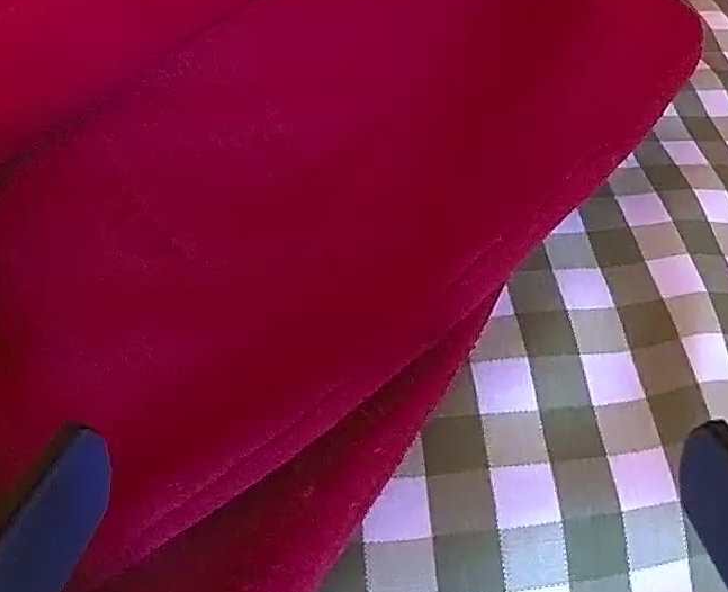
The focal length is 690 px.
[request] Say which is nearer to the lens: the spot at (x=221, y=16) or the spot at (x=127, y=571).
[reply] Of the spot at (x=221, y=16) and the spot at (x=127, y=571), the shallower in depth is the spot at (x=127, y=571).
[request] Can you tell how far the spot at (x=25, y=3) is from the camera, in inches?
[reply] The distance between the lens and the spot at (x=25, y=3) is 8.1 inches.
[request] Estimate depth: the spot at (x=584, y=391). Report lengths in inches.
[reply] From the viewpoint of this photo, the spot at (x=584, y=391) is 6.5 inches away.
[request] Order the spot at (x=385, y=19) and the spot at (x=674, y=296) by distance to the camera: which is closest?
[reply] The spot at (x=385, y=19) and the spot at (x=674, y=296) differ in depth, and the closer of them is the spot at (x=674, y=296).
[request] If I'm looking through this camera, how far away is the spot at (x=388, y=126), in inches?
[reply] The spot at (x=388, y=126) sits 7.6 inches from the camera.
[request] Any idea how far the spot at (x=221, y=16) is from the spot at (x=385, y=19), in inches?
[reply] Straight-line distance, the spot at (x=221, y=16) to the spot at (x=385, y=19): 2.1 inches.
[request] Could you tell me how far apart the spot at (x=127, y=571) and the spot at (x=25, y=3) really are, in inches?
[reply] distance from the spot at (x=127, y=571) to the spot at (x=25, y=3) is roughly 7.4 inches
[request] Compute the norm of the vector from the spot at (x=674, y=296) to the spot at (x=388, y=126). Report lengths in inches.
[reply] The spot at (x=388, y=126) lies at a distance from the spot at (x=674, y=296) of about 3.7 inches.
